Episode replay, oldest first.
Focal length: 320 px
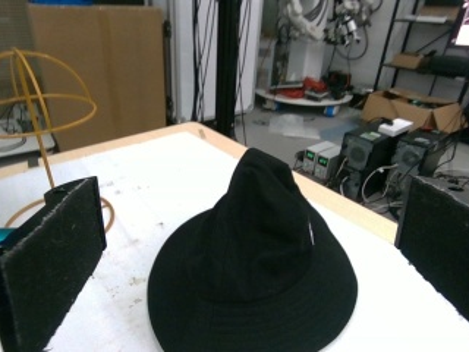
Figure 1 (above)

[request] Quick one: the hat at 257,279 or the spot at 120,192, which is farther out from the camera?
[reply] spot at 120,192
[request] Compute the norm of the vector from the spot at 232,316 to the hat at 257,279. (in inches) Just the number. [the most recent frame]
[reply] 1.7
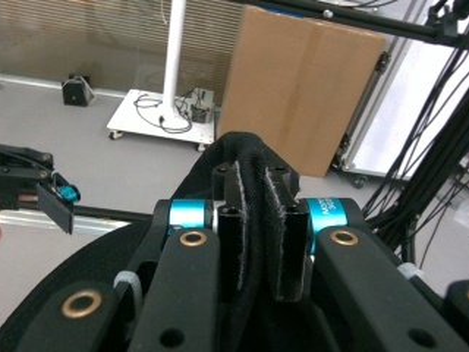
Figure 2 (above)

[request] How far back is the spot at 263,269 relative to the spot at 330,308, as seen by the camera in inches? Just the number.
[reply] 1.0
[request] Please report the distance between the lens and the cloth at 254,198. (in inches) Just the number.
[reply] 4.1
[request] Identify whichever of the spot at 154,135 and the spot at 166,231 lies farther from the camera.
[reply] spot at 154,135
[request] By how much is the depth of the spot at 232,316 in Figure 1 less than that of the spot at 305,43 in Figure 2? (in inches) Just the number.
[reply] 53.4
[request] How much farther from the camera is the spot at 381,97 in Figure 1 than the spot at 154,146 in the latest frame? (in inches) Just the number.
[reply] 26.9
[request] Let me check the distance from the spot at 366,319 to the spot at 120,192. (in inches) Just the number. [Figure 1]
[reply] 16.7
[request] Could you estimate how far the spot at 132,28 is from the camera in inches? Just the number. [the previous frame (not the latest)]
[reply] 76.1
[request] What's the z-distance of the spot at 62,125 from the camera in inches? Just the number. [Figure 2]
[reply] 77.1
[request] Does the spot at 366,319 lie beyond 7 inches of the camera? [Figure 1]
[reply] yes
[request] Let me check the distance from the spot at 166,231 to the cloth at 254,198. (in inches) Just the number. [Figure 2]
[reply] 1.3
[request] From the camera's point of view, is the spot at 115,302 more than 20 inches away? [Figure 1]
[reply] no
